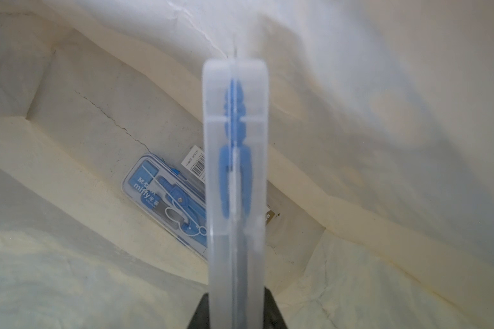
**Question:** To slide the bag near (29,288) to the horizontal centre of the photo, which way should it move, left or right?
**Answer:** right

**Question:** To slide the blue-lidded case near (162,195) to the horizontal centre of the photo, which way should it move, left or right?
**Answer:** right

